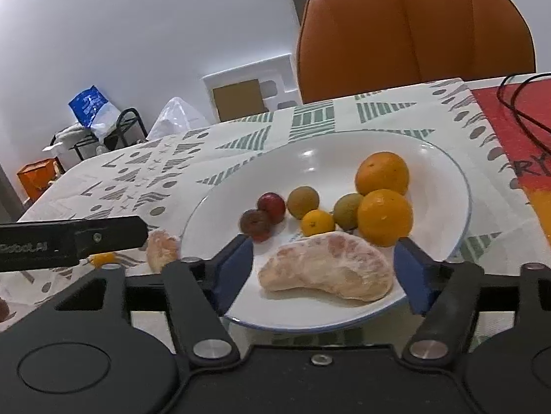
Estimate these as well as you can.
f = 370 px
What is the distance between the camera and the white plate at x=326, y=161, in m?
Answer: Close to 0.330 m.
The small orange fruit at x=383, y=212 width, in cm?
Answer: My estimate is 3.7 cm.
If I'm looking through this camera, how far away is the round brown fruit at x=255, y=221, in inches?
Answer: Roughly 11.0 in.
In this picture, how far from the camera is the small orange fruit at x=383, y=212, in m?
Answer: It's about 0.234 m away.
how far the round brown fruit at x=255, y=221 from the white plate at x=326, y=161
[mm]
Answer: approx 88 mm
